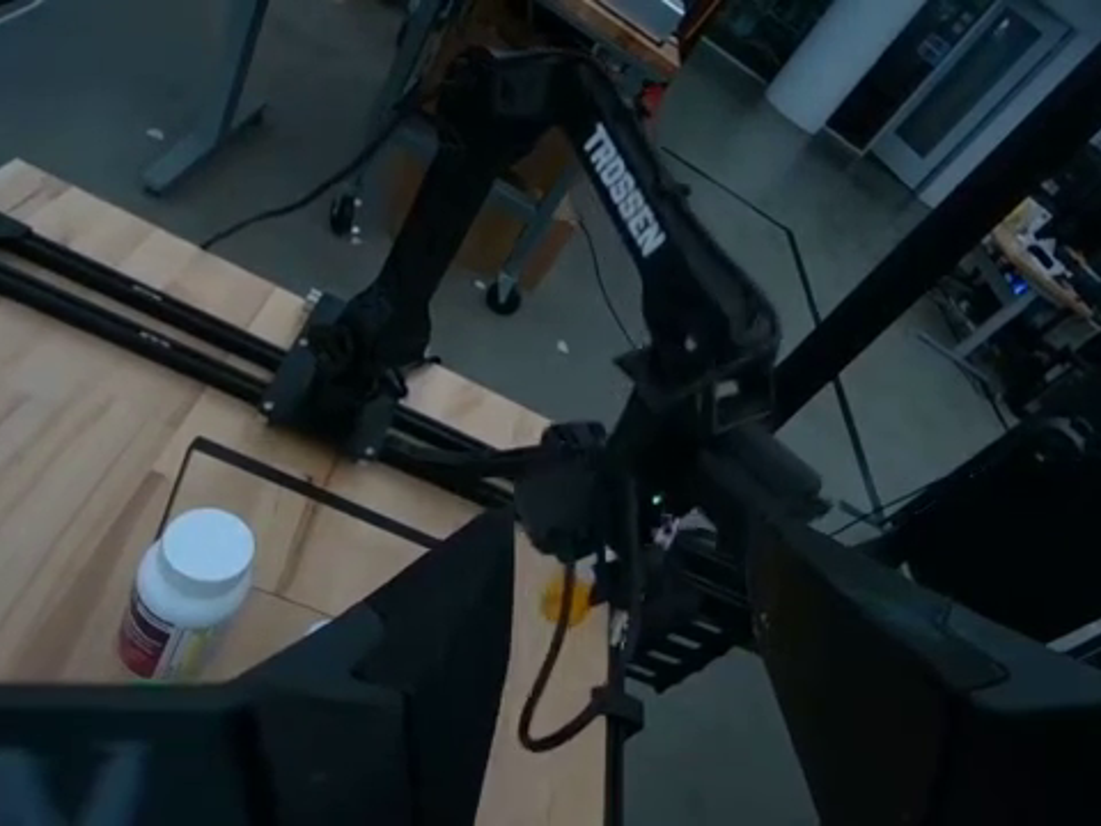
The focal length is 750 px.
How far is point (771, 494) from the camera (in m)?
0.44
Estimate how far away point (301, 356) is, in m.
0.76
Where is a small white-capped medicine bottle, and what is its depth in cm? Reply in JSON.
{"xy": [193, 577], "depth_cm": 42.7}
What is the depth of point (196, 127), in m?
2.32
